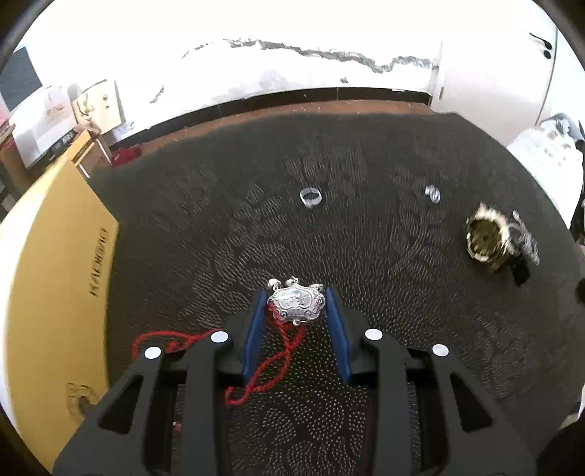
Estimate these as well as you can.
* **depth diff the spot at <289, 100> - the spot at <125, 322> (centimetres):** 111.7
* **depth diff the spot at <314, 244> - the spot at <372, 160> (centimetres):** -5.8
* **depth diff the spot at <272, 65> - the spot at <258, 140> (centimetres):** 78.4
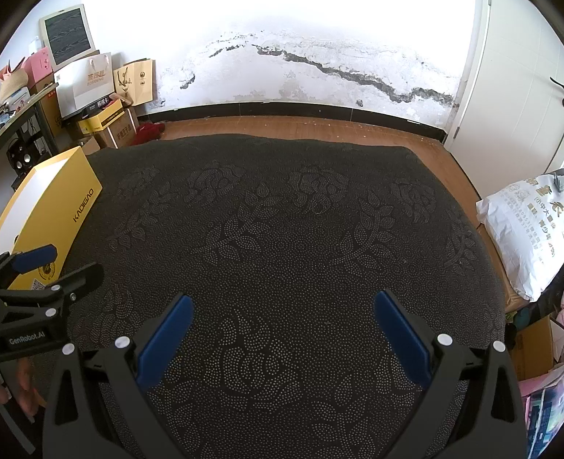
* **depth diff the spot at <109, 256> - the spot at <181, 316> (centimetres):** 15.5
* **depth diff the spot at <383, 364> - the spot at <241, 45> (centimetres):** -86.5
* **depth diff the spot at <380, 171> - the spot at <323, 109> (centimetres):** -101.2
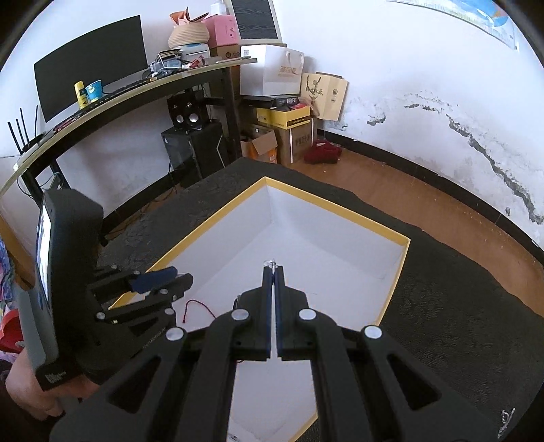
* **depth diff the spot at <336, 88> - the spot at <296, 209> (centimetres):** 83.9
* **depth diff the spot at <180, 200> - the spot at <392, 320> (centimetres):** 23.6
